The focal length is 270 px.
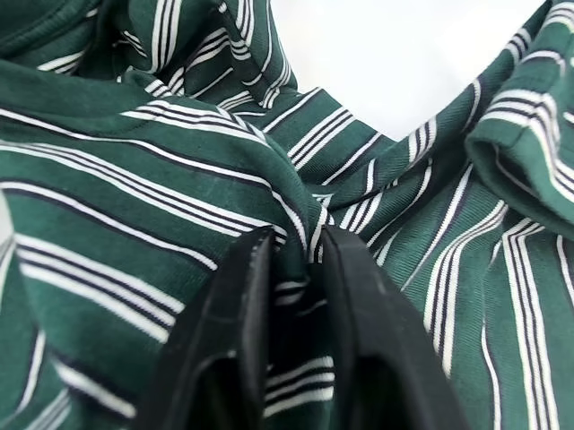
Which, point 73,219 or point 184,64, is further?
point 184,64

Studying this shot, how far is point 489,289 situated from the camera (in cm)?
10.9

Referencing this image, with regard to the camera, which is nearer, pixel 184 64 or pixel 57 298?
pixel 57 298

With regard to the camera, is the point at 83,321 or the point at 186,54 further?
the point at 186,54

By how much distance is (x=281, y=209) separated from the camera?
99mm

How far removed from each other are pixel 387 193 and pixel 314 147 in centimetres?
4.0

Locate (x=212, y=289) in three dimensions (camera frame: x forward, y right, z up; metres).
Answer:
(0.064, -0.018, -0.015)

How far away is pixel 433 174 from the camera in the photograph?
108 mm

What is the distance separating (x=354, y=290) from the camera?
0.063m

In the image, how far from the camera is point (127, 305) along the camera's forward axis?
3.17 inches

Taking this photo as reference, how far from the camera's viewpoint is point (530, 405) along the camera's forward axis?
9.3 centimetres

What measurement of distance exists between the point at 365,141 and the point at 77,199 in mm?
115

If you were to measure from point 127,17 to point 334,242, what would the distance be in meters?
0.128

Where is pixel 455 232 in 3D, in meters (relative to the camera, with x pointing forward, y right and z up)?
(0.107, 0.065, -0.002)

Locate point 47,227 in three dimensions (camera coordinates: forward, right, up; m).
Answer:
(0.083, -0.074, 0.000)

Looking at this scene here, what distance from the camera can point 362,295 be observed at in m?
0.063

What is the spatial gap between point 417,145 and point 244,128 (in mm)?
68

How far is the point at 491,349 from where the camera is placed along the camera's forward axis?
99 millimetres

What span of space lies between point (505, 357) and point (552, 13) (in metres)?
0.124

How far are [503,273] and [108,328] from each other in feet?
0.473

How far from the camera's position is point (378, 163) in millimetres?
108
